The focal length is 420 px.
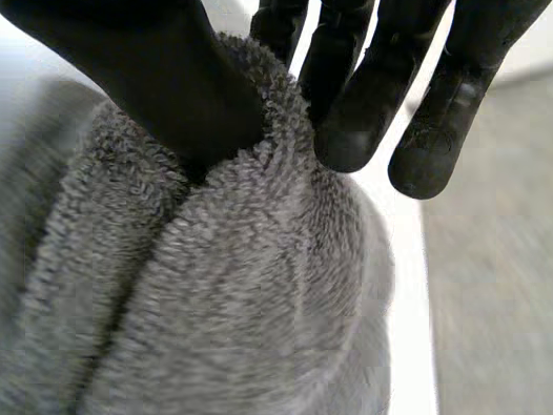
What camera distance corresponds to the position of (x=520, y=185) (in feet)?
2.216

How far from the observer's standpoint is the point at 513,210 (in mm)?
666

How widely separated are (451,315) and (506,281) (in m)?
0.099

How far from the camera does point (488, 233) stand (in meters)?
0.671

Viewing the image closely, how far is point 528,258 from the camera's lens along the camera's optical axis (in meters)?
0.622

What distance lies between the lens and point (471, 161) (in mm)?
743

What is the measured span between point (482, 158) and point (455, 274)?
225 millimetres

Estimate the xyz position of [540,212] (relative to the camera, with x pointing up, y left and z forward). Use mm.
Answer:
(-8, -421, 641)

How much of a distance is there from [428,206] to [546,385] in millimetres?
326

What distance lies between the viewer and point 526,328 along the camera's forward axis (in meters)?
0.585

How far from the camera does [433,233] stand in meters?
0.722

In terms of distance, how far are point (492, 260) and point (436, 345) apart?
0.162m

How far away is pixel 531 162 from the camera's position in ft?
2.245

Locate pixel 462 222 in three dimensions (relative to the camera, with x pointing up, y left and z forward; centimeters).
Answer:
(-2.5, -32.0, 70.3)

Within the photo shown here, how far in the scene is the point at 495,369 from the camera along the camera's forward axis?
0.584 metres

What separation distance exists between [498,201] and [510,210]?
2.6 cm

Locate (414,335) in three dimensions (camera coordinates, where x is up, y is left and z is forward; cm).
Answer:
(-17.3, -18.7, 55.8)

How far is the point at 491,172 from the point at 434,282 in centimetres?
22.1
